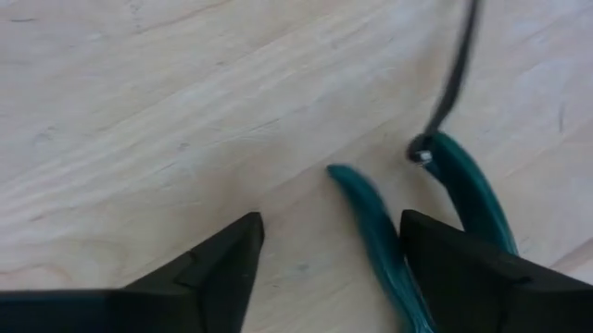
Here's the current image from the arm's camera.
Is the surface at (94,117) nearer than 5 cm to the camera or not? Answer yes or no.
No.
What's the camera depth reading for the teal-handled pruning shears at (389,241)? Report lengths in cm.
9.0 cm.
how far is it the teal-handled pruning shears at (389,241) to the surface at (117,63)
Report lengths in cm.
9.5 cm.
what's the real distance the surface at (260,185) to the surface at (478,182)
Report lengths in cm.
6.5 cm.
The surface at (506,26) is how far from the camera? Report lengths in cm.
9.2 cm.
